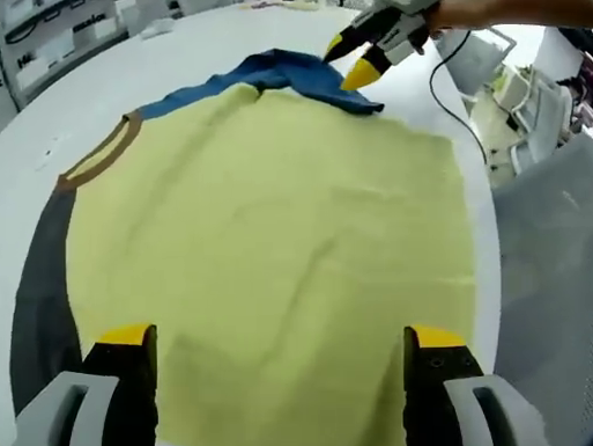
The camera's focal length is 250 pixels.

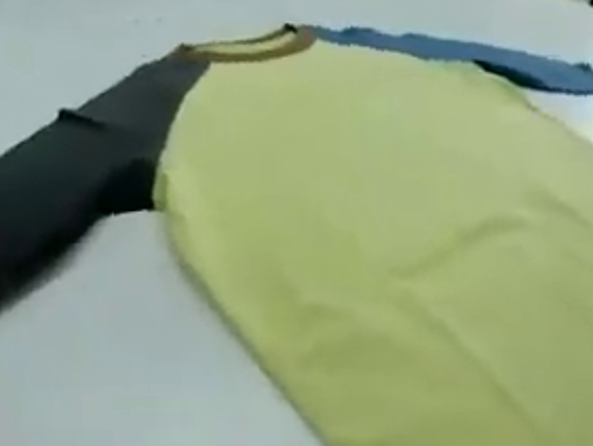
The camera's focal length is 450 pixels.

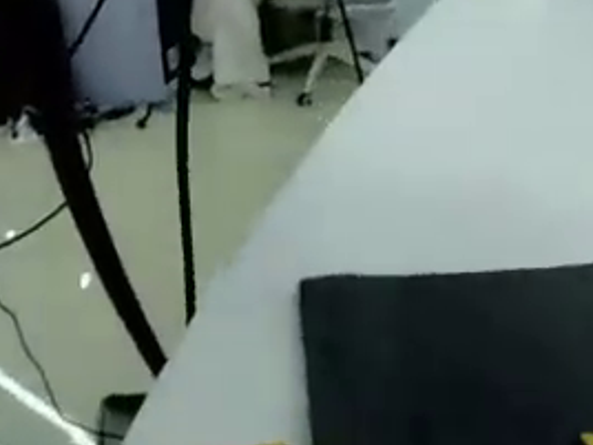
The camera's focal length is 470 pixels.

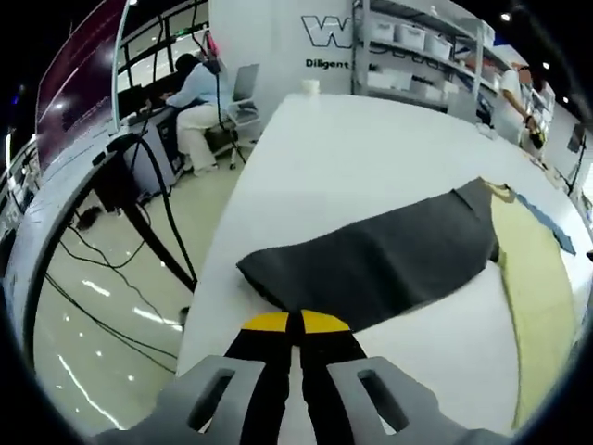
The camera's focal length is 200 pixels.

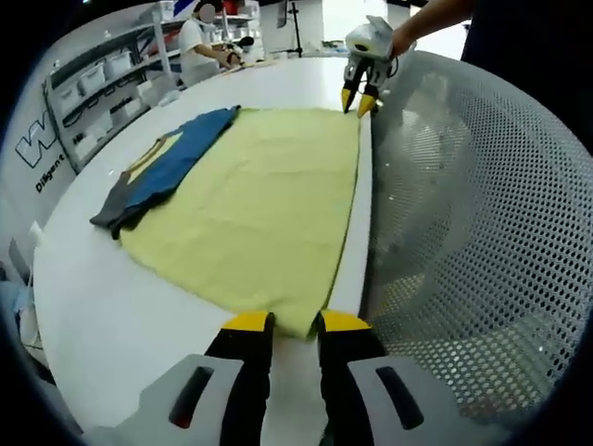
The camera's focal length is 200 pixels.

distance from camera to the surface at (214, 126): 317 mm
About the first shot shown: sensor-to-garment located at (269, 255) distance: 165 mm
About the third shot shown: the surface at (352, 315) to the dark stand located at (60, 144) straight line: 362 mm
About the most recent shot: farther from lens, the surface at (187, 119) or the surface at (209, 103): The surface at (209, 103)
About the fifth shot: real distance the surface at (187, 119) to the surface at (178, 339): 516 mm
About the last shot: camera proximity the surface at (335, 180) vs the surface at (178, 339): The surface at (178, 339)
